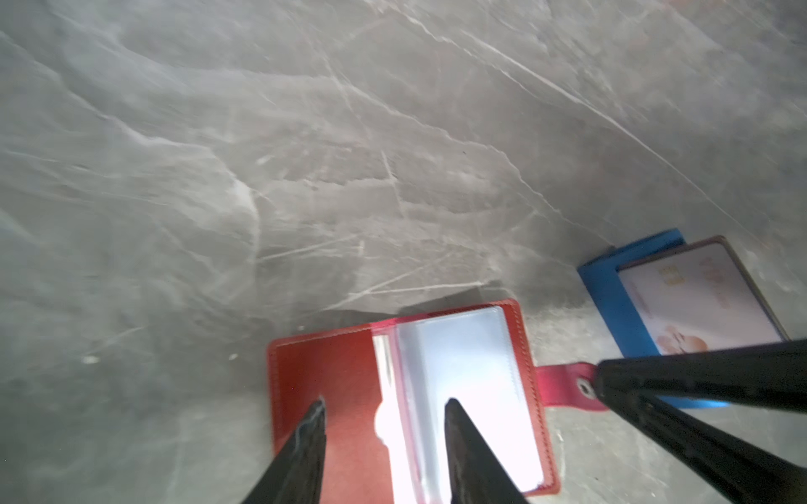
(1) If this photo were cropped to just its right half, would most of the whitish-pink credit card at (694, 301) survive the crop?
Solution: Yes.
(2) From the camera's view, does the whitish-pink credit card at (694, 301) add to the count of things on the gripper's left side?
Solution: No.
